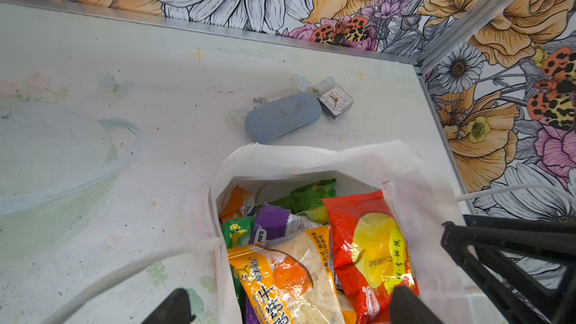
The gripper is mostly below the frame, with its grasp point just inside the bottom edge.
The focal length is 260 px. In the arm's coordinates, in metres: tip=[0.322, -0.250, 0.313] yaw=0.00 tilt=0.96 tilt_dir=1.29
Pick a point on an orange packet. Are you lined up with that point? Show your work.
Orange packet: pixel (292, 285)
Spot straight below the gripper: (237, 297)
Offset right in the image: about 0.034 m
Offset up in the image: about 0.006 m
Image right, in the arm's axes = (cos(yaw), sin(yaw)) = (cos(0.00), sin(0.00)) = (1.000, 0.000)
Image up, in the arm's axes = (-sin(yaw), cos(yaw)) = (0.000, 1.000)
Move = offset right * image right + offset up * image up = 0.034 * (1.000, 0.000) + 0.006 * (0.000, 1.000) = (0.034, 0.006) m
Goal = tip + move = (0.322, -0.250) + (0.034, 0.006) = (0.356, -0.244) m
Length of the move = sqrt(0.034^2 + 0.006^2) = 0.035 m
Lined up (within 0.02 m)? 0.035 >= 0.02, so no
